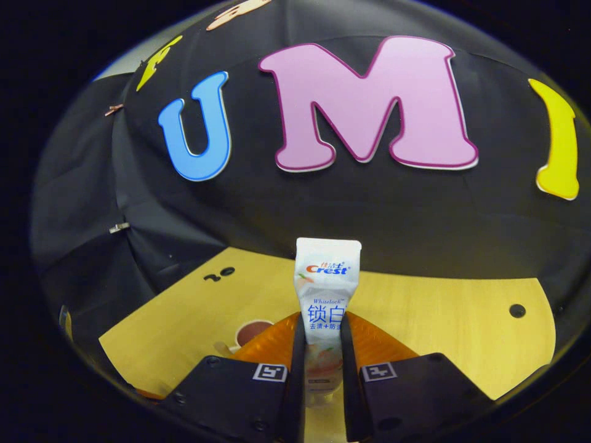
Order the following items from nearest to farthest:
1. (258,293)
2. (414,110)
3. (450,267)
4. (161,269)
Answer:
(414,110)
(450,267)
(258,293)
(161,269)

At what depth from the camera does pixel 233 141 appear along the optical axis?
39.9cm

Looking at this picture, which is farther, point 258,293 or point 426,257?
point 258,293

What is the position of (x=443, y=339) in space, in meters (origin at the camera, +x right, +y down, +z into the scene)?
(0.275, 0.256, 0.230)

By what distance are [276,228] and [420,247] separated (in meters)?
0.369

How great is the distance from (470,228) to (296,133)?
15.91 inches

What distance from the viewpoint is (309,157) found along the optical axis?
35.2cm

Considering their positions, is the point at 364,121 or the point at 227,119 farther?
the point at 227,119

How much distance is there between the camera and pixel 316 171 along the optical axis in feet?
1.213

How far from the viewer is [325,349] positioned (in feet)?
0.351

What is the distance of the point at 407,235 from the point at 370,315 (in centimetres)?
21.3

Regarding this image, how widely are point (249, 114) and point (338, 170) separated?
233 mm

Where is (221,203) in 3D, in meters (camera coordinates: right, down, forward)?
(-0.224, -0.062, 0.565)

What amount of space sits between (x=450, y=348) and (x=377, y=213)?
1.148 ft

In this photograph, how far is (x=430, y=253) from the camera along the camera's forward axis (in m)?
0.363

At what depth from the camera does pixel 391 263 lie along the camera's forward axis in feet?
1.429

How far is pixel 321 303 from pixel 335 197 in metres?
0.298

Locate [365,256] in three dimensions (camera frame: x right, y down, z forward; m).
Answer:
(0.173, 0.099, 0.458)

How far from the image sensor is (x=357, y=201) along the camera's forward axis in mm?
371

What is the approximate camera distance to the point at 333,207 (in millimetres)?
405

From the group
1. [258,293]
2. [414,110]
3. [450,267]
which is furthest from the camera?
[258,293]

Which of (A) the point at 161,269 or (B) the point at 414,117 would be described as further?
(A) the point at 161,269

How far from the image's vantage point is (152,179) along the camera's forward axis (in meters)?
0.602
